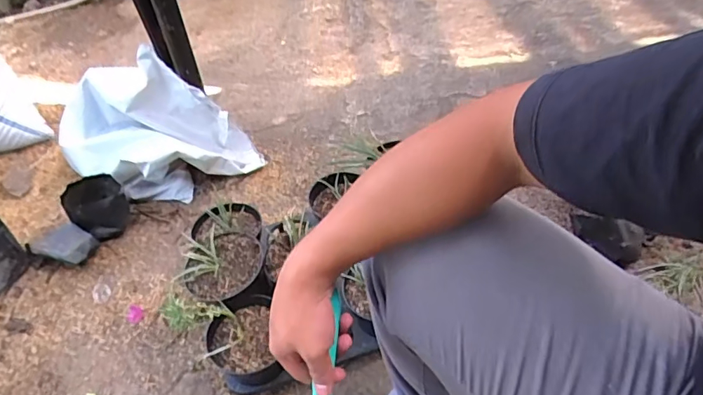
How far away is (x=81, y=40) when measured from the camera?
179.3cm

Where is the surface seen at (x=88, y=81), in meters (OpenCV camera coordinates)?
(-0.576, -0.253, 1.058)

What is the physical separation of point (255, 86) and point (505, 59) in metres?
0.70

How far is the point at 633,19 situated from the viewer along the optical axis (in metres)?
1.36

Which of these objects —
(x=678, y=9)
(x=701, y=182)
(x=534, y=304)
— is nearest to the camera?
(x=701, y=182)

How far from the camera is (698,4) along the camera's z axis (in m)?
1.39

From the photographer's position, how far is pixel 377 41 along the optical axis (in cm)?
149.6

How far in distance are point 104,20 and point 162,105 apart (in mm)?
1191

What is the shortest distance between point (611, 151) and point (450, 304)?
0.582 ft

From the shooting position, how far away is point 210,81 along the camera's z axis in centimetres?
142.7

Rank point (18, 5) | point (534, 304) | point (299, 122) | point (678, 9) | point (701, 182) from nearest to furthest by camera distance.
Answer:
point (701, 182)
point (534, 304)
point (299, 122)
point (678, 9)
point (18, 5)

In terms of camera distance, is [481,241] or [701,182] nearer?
[701,182]

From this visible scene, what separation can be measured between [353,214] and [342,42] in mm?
1247

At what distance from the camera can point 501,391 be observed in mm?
411

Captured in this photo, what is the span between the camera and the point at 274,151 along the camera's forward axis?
1175mm

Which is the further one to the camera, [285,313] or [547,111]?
[285,313]

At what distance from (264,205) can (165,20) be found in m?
0.42

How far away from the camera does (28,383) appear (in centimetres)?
78.8

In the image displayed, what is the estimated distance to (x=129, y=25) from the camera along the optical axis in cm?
181.9

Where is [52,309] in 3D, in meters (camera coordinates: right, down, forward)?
(-0.543, 0.204, 0.885)

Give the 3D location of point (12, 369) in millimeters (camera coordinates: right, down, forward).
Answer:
(-559, 284, 805)

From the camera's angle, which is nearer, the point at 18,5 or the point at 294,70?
the point at 294,70

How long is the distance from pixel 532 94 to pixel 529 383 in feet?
0.75
